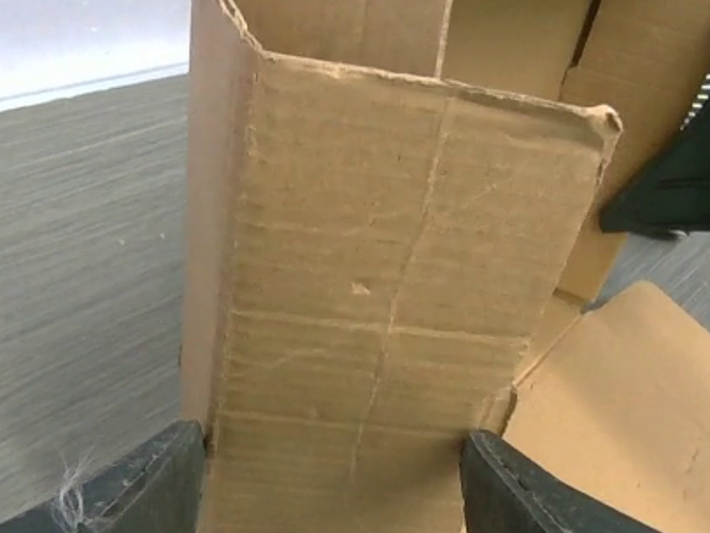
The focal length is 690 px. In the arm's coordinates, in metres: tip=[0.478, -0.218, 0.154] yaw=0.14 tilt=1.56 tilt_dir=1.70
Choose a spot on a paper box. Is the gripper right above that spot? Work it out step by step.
Paper box: at (391, 202)
Spot straight below the gripper: (325, 433)
Gap right in the image ≈ -0.006 m, ignoring height (the point only appears right of the landing spot because of the viewpoint)
Gap up in the image ≈ 0.011 m
Image right, in the arm's axes = (cos(yaw), sin(yaw)) = (cos(0.14), sin(0.14)) = (0.990, 0.140)
Image up, in the arm's axes = (-sin(yaw), cos(yaw)) = (-0.140, 0.990)
Move = gap right × image right + gap up × image up = -0.006 × (0.990, 0.140) + 0.011 × (-0.140, 0.990) = (-0.007, 0.010) m
Goal = tip + move = (0.478, -0.218) + (-0.007, 0.010) = (0.471, -0.208) m
Distance to move = √((-0.007)² + 0.010²) = 0.012 m
Lined up (within 0.02 m)? 0.012 < 0.02, so yes
